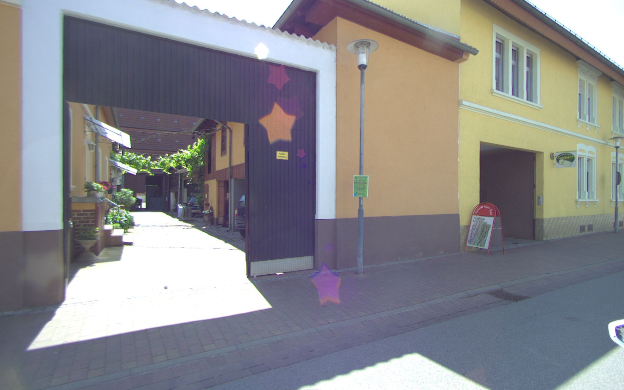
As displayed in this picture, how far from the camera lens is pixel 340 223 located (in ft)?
22.5

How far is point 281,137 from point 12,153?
3991mm

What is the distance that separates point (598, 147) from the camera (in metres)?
15.8

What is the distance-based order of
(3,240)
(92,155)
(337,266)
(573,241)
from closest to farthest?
(3,240), (337,266), (92,155), (573,241)

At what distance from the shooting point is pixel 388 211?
7.67 m

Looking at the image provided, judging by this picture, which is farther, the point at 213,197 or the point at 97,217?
the point at 213,197

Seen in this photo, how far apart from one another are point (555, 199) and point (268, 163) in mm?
12637

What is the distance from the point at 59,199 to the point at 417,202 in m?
7.34

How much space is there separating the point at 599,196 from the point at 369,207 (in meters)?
15.4

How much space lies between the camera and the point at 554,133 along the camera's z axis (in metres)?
13.1

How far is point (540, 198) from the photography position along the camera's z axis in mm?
12297

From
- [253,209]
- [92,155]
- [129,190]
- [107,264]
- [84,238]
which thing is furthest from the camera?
[129,190]

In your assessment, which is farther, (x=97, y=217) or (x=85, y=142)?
(x=85, y=142)

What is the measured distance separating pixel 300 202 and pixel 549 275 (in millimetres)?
6093

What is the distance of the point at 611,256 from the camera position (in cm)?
975

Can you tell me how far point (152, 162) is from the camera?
39.4m

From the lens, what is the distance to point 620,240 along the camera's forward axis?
1262 centimetres

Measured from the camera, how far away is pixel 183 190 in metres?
28.8

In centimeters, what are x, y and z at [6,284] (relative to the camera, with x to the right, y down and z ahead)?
(-398, 108, 414)

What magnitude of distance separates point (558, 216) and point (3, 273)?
16.7m

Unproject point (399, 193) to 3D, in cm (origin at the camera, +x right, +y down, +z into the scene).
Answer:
(211, -9, 792)

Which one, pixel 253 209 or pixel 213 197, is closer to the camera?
pixel 253 209

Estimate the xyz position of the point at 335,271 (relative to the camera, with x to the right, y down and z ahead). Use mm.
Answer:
(457, 1518, 6839)
